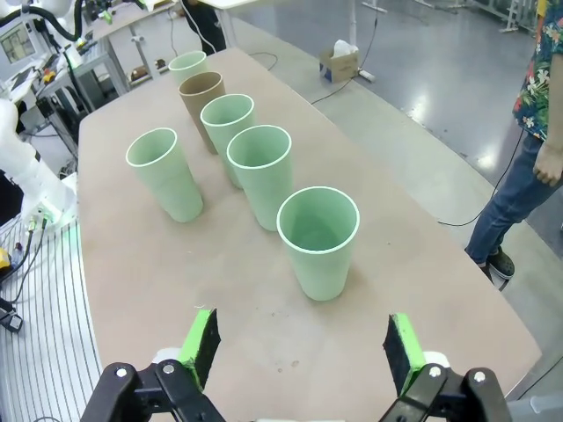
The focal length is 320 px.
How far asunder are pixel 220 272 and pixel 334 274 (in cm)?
20.9

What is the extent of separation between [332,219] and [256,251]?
16.8cm

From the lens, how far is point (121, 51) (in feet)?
9.569

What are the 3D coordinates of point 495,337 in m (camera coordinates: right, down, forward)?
(0.310, 0.167, 0.364)

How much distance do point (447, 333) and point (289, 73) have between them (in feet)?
8.711

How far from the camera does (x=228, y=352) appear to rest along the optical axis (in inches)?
16.45

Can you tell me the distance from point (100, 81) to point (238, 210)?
9.577ft

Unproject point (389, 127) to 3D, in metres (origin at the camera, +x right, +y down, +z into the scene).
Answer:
(0.723, -0.639, 1.986)

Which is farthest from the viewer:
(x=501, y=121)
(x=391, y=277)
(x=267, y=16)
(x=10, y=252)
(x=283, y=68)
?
(x=267, y=16)

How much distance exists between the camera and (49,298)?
67.2 cm

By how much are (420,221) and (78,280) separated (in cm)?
80.7

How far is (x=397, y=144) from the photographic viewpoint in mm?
1887

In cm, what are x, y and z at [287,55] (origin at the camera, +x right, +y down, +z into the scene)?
(4.7, -164.0, 280.9)

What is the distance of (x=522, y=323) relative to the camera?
1.193ft

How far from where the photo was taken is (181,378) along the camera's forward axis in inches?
3.35

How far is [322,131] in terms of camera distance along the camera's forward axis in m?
0.659

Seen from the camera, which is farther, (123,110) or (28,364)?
(123,110)

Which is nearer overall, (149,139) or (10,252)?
(149,139)

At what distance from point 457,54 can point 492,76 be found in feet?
1.496

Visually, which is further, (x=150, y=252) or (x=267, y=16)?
(x=267, y=16)

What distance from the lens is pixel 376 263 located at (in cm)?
46.5

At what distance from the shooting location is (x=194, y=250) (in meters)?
0.526

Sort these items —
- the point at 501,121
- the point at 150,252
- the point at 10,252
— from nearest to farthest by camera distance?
the point at 150,252 < the point at 10,252 < the point at 501,121
